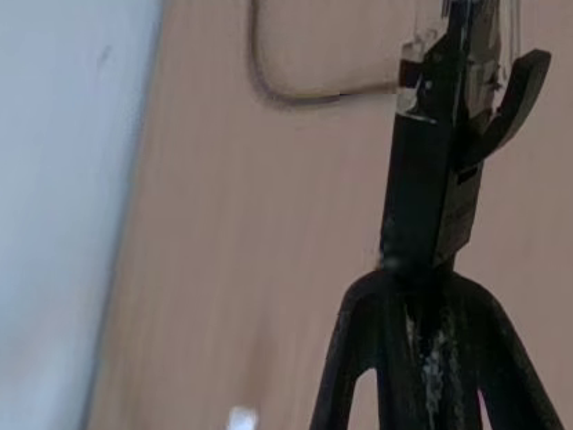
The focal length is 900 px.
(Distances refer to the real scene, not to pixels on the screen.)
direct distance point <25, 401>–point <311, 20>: 26.5 centimetres.
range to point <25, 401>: 51.6 centimetres.
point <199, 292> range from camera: 51.2 centimetres.
